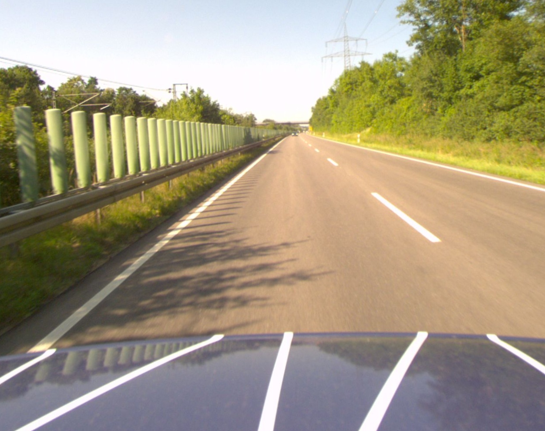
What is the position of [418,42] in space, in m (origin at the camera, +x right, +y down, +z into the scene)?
(11.67, -13.53, 28.93)

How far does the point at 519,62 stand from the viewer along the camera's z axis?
15.6m

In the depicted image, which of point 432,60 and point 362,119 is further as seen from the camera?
point 362,119

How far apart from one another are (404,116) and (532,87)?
2038 cm

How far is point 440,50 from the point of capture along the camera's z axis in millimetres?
26421

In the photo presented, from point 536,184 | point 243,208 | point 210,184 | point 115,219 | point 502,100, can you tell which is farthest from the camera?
point 502,100

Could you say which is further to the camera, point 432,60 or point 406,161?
point 432,60

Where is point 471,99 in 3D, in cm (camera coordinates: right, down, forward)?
(1180, -676, 2208)

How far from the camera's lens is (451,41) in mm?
24709

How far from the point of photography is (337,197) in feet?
32.2

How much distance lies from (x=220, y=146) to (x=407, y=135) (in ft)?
74.2

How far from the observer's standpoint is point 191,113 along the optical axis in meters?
23.8

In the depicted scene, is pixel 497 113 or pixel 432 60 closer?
pixel 497 113

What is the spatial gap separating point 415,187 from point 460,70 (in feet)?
63.8

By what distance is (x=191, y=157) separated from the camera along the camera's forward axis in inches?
507

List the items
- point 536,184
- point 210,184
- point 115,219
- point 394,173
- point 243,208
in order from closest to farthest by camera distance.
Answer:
point 115,219, point 243,208, point 536,184, point 210,184, point 394,173

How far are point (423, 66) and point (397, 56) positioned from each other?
644 inches

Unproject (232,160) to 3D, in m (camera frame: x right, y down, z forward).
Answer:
(-1.99, -2.79, 19.71)

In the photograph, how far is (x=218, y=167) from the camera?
17.6 metres

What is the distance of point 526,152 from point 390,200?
9.22 meters

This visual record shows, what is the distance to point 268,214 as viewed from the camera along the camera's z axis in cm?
822

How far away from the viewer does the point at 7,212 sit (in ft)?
27.1

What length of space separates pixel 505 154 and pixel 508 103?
3.88 metres
